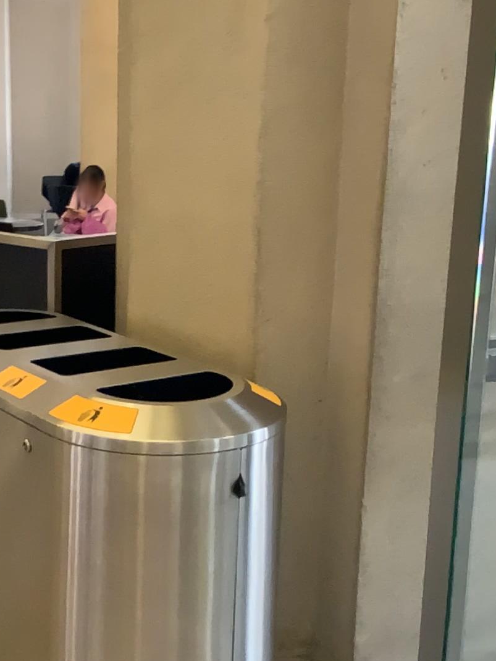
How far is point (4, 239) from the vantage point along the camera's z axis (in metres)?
3.00

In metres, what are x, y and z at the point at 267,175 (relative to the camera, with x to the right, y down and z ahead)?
(0.04, -0.35, 2.23)

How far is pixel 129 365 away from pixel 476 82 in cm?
102

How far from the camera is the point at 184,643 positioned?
6.09ft

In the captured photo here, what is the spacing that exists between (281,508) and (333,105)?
3.20 ft

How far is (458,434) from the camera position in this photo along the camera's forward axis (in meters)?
1.80

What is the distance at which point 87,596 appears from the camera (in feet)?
6.05

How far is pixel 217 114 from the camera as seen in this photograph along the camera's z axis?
2322mm

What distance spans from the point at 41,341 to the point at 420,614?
3.54ft

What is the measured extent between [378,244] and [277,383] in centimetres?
42

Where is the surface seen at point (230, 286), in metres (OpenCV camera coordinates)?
(-0.04, -0.10, 2.35)

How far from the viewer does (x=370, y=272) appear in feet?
7.22

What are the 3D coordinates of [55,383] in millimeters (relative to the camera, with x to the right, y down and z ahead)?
(-400, 110, 2037)

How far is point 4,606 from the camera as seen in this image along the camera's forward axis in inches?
84.6

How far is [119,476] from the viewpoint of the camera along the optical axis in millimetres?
1785

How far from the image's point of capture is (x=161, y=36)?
2446 millimetres
